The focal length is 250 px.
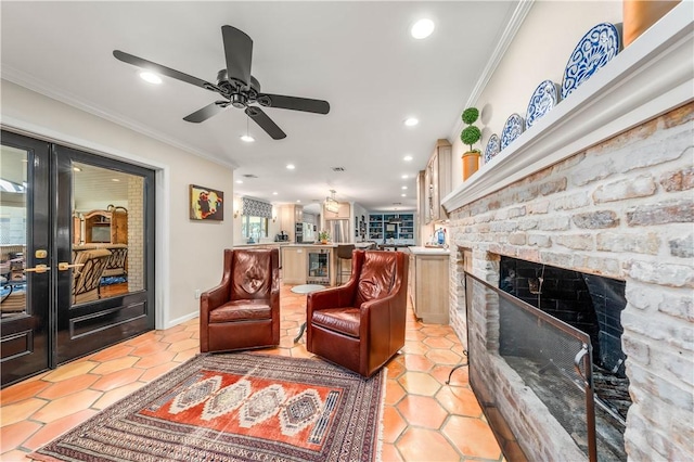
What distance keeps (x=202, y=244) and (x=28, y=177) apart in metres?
1.77

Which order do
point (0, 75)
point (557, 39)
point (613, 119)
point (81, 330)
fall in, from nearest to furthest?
point (613, 119)
point (557, 39)
point (0, 75)
point (81, 330)

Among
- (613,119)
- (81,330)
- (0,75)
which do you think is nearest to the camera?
(613,119)

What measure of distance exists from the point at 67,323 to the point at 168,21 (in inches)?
107

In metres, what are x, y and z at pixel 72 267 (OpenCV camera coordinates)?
(-2.56, 0.34, 2.31)

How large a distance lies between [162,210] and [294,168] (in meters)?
2.23

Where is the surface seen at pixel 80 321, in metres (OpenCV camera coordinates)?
(-2.56, 0.87, 2.38)

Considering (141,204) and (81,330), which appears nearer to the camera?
(81,330)

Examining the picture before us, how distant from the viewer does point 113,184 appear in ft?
8.96

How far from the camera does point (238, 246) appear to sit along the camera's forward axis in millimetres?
6746

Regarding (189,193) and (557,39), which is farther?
(189,193)

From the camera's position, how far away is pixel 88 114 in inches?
93.8

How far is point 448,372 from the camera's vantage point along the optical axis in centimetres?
209

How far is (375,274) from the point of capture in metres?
2.54

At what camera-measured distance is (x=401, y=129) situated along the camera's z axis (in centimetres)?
292

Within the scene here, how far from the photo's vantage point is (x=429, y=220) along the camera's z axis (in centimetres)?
414

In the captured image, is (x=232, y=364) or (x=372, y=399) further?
(x=232, y=364)

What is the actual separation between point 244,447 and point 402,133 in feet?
10.4

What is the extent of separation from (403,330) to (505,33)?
238 cm

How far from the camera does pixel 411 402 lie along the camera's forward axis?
1710mm

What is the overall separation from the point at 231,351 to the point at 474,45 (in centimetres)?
318

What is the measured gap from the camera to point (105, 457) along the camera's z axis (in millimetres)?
1299

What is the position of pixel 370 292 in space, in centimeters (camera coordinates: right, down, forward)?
(23, 62, 250)
